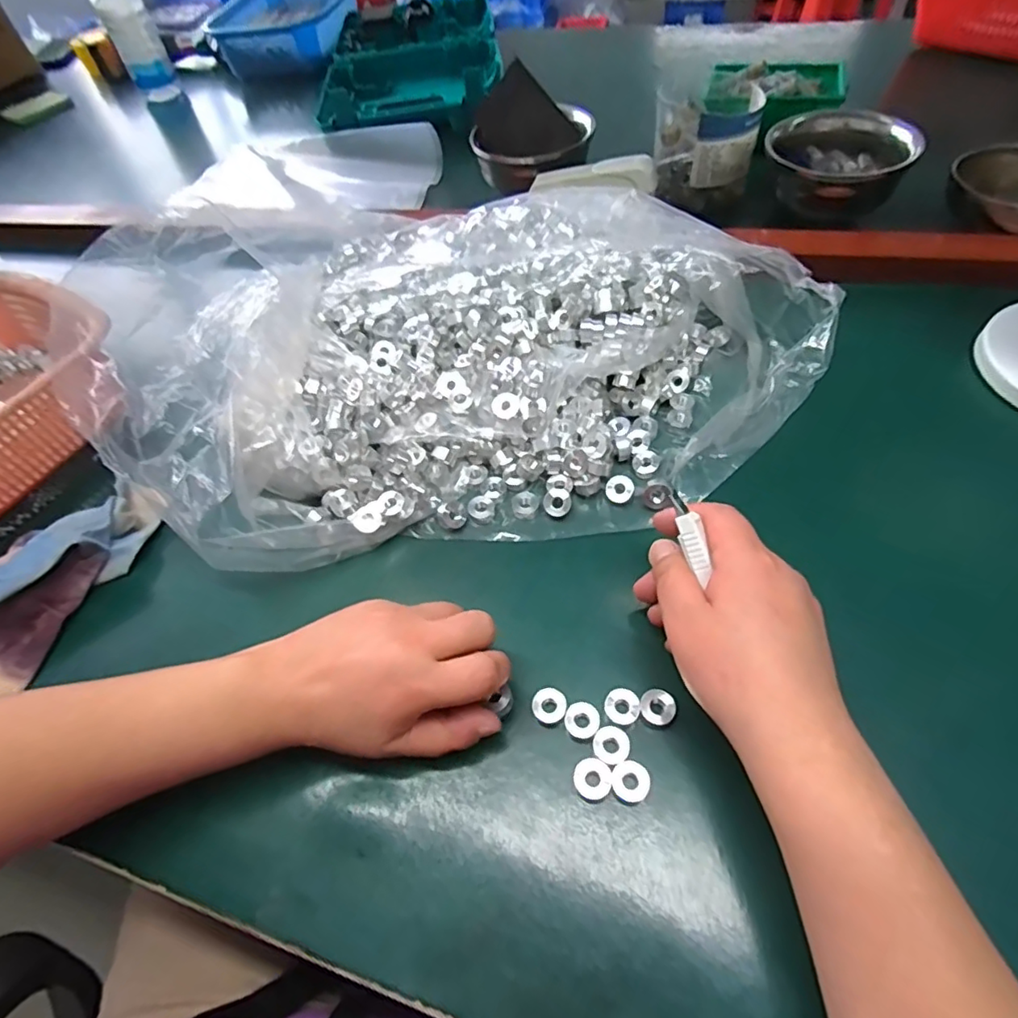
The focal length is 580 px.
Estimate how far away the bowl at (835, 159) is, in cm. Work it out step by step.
Edge pixels: (763, 147), (926, 147)
Physical size ≈ 14.9 cm
Size in the image = 926 - 763 = 163 px
Depth = focal length · physical size / size in the image = 580 · 14.9 / 163 = 53.0 cm
